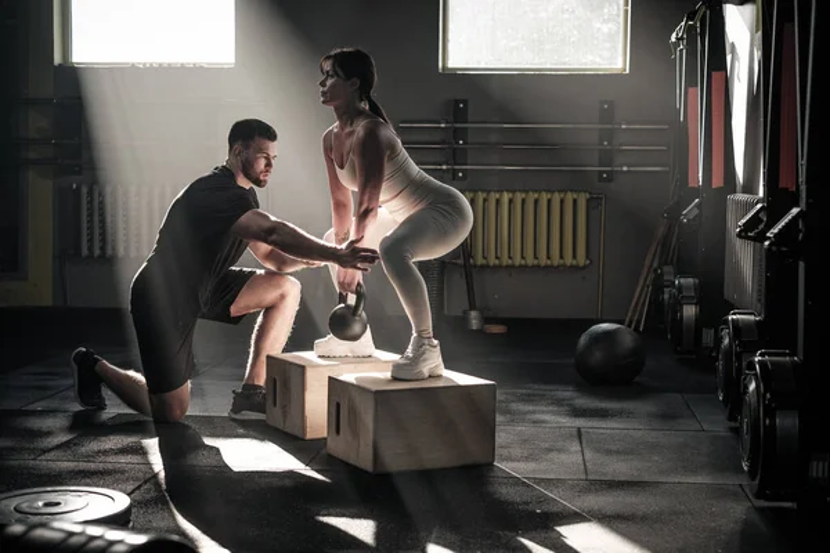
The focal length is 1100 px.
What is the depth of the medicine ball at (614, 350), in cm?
497.7
